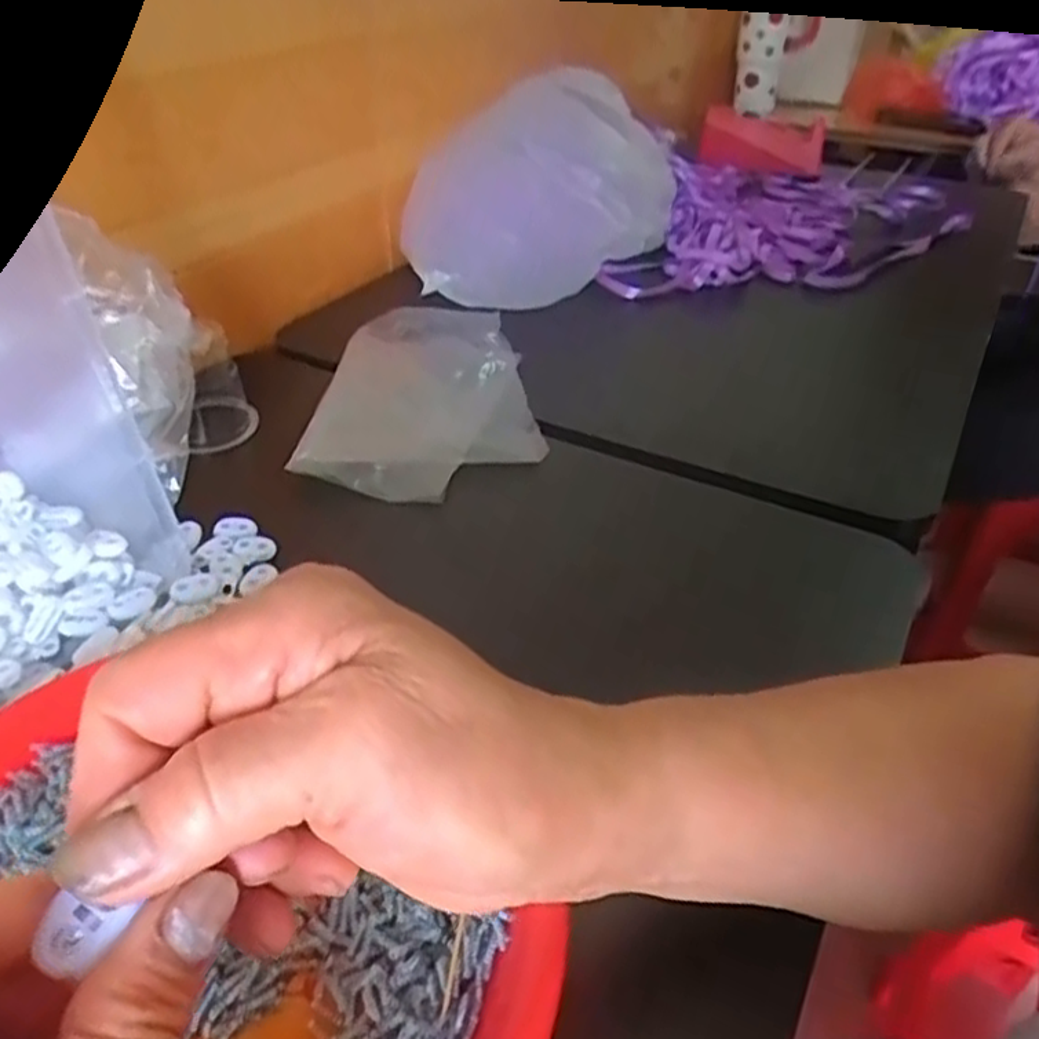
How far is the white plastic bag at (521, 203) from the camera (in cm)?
73.4
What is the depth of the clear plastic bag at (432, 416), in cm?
58.2
